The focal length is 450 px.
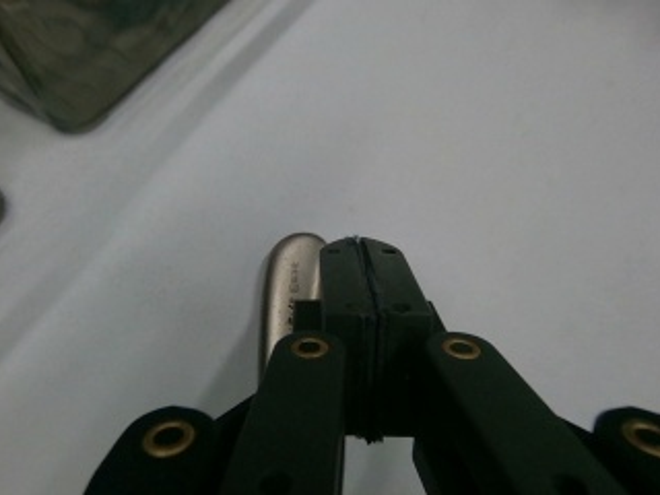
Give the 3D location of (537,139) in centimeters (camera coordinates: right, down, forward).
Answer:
(7.4, -3.9, 16.2)

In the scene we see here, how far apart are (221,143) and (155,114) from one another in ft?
0.091

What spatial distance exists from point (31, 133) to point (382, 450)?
0.497 ft

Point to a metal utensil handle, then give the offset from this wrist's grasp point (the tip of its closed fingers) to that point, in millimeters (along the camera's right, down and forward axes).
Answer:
(291, 283), offset (-16, 2, -3)

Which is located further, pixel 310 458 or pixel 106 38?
pixel 106 38

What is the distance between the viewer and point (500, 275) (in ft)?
0.445

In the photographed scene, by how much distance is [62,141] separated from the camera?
0.150 metres

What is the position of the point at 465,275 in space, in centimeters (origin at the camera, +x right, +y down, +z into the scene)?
(4.0, 0.8, 13.5)

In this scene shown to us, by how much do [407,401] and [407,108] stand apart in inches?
4.67

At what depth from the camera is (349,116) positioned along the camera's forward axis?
162 millimetres

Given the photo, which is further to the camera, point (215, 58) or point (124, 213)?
point (215, 58)

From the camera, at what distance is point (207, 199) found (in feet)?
0.467

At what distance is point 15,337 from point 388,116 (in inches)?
5.37

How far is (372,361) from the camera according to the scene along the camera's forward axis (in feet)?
0.252

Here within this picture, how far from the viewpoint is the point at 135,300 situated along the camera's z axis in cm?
12.5

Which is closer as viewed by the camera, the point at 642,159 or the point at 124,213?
the point at 124,213

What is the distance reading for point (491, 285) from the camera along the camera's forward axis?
0.134m

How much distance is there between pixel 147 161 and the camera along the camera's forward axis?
0.484ft
